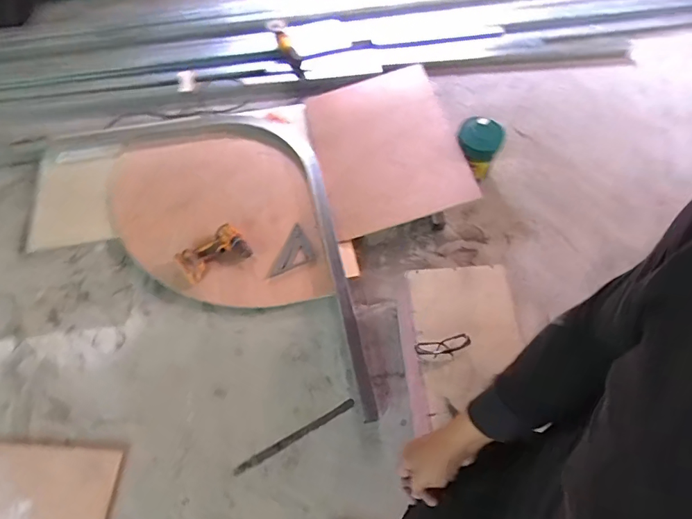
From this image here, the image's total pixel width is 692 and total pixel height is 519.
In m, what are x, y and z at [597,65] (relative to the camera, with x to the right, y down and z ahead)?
(1.092, -0.842, 1.913)

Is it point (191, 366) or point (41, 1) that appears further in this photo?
point (41, 1)

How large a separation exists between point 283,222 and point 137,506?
0.96m

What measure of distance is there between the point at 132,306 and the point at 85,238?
0.31 m

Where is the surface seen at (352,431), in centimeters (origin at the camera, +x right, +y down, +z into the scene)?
(1.8, 49.2, 126.6)

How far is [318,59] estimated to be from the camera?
76.70 inches

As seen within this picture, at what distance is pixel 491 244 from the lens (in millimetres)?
1582

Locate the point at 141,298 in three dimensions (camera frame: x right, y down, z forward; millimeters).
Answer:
(-678, 129, 1478)

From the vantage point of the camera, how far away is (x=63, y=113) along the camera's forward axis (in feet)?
6.35

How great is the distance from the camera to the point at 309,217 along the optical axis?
158.8 centimetres

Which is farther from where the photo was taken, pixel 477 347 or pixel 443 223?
pixel 443 223

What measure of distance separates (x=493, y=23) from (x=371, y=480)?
195.1 cm

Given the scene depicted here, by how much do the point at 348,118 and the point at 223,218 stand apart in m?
0.60

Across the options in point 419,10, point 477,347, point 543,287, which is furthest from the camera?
point 419,10

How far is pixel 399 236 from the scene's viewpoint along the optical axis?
157.7cm

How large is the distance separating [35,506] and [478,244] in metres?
1.53

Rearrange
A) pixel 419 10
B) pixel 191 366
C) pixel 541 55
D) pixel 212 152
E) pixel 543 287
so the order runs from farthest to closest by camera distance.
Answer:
pixel 419 10 > pixel 541 55 > pixel 212 152 > pixel 543 287 > pixel 191 366

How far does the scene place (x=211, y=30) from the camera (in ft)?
6.86

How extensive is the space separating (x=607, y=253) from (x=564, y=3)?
1.22 meters

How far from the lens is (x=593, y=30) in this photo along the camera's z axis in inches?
75.55

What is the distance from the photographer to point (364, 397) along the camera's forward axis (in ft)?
4.31

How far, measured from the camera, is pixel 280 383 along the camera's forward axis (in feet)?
4.40

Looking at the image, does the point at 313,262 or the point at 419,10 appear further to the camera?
the point at 419,10
